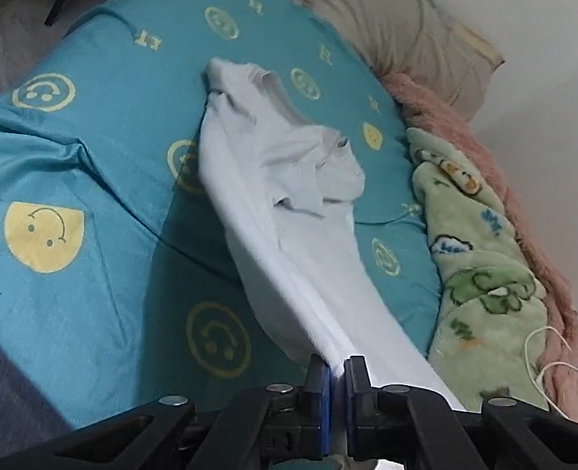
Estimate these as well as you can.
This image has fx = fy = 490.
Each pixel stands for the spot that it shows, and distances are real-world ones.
Operator: How far off is the spot at pixel (86, 77) from the spot at pixel (405, 0)? Tell me briefly.
Robot: Approximately 94.2 centimeters.
Operator: Between the spot at pixel (405, 0) and the spot at pixel (494, 57), which is further from where the shot was taken? Tell me briefly.
Robot: The spot at pixel (494, 57), by depth.
Operator: Report the depth value at the spot at pixel (462, 353). Answer in a sentence.
Robot: It's 68.4 centimeters away.
Operator: What's the depth to the spot at pixel (26, 69)? Answer in a sentence.
Robot: It's roughly 94.3 centimeters from the lens.
